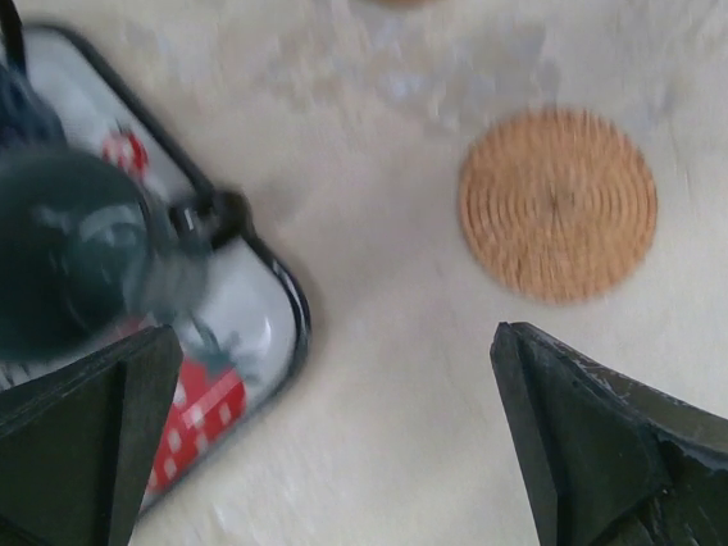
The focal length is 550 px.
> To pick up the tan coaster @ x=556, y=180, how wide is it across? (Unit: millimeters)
Approximately 108 mm.
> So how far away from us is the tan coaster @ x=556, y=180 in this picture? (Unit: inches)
Approximately 12 in.
